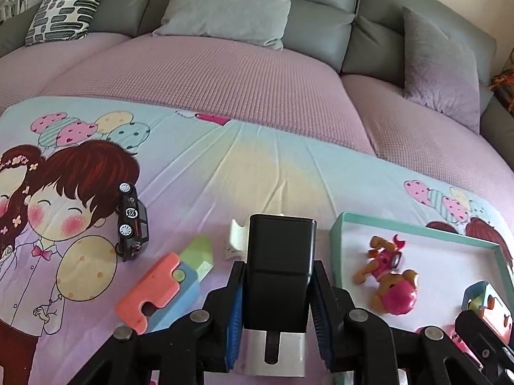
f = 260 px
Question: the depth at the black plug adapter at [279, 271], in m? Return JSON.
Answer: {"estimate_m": 0.106}

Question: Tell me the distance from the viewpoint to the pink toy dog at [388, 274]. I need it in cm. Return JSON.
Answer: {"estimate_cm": 20.9}

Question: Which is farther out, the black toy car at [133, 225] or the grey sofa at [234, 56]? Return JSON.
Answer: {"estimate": "grey sofa"}

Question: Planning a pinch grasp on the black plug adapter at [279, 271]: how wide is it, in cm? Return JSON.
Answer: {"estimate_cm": 2.7}

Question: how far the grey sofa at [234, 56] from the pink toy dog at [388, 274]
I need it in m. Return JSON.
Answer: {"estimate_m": 0.580}

